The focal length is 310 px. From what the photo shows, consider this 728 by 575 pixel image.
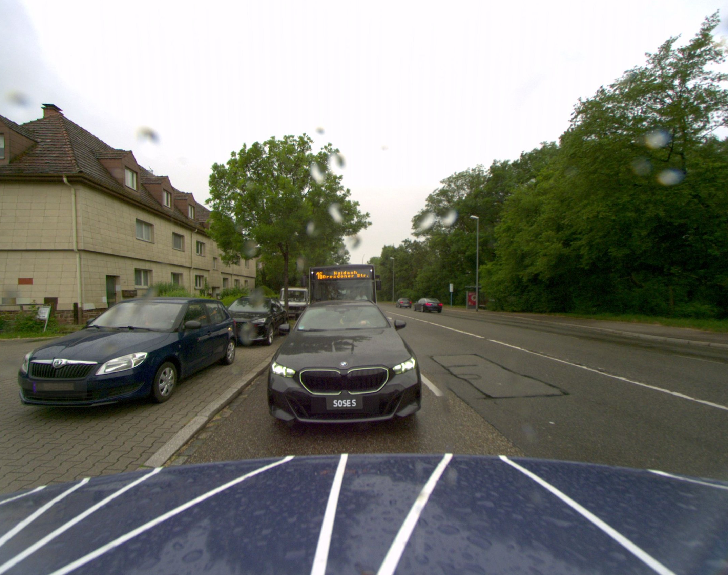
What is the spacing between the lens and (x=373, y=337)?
194 inches

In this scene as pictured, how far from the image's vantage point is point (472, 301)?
40556 mm

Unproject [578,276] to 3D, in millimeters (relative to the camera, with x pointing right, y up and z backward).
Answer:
(15926, 742, -24297)

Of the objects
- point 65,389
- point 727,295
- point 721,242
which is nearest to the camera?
point 65,389

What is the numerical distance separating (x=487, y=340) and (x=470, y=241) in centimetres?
3383

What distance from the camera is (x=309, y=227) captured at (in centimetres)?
1269

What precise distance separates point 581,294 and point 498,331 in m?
14.3

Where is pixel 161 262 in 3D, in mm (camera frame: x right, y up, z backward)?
(-12302, 1500, -17923)

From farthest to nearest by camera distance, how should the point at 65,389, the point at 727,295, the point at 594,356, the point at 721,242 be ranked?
the point at 727,295 > the point at 721,242 > the point at 594,356 > the point at 65,389

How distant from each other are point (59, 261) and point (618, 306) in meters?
35.8

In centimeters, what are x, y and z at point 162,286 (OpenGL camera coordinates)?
(-1068, 2, -1557)

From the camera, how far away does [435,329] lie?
47.9 ft

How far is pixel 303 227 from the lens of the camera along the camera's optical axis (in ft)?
42.1

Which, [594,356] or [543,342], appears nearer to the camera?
[594,356]

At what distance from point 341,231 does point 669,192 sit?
14.2 meters

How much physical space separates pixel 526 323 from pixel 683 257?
7430mm

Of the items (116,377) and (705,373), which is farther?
(705,373)

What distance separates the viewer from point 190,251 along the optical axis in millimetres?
21796

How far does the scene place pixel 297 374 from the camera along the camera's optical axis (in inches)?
134

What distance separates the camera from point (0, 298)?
11.9 m

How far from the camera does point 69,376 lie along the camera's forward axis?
326 centimetres

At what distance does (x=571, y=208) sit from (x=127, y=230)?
964 inches
